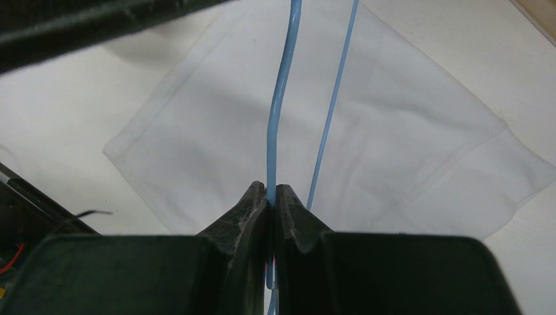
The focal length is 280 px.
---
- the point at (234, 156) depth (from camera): 12.0 in
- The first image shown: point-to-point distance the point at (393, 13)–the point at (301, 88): 4.8 in
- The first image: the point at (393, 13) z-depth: 11.3 in
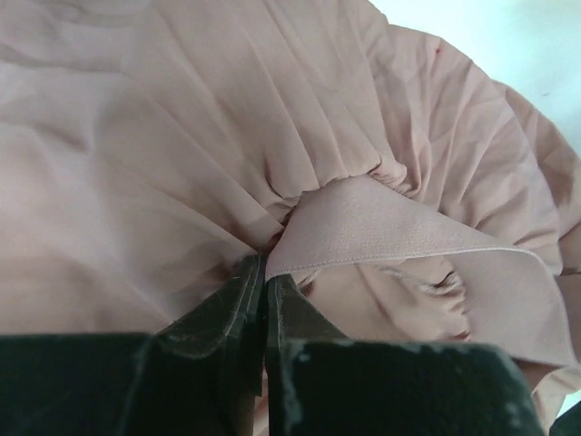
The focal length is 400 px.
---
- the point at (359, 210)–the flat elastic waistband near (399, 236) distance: 0.7 in
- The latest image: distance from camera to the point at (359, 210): 6.2 in
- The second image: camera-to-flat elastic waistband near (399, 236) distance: 6.1 in
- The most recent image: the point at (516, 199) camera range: 8.1 in
